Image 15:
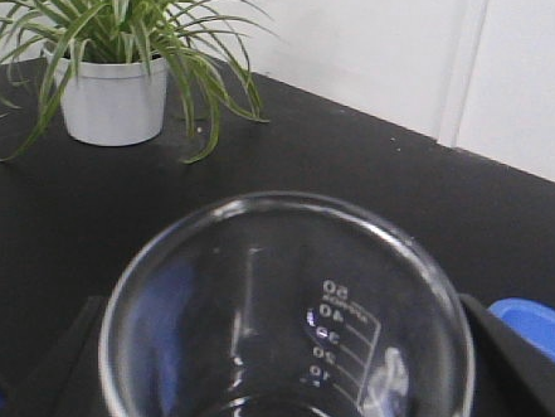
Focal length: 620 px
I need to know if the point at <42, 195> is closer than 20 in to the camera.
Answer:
No.
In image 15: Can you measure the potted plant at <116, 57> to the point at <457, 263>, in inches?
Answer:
20.6
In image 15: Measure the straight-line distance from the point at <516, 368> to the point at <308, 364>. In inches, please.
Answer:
1.7
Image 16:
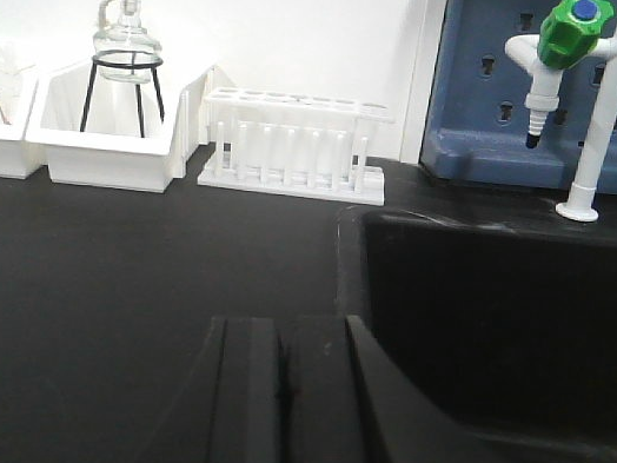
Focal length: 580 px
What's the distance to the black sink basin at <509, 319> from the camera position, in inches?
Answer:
26.8
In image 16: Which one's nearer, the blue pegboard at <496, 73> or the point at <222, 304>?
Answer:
point at <222, 304>
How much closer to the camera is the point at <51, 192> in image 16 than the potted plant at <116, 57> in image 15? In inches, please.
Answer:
8.7
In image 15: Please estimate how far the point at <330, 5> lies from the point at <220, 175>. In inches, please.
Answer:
16.5
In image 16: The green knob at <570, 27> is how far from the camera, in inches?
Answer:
16.5
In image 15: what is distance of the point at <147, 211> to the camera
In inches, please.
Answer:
30.3
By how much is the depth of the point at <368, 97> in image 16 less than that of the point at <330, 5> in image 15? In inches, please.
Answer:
10.8
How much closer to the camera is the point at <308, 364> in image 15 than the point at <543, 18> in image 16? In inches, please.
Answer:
24.0
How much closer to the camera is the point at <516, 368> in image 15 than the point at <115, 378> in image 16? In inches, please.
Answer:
11.6
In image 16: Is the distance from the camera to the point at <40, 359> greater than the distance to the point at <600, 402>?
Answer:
No.
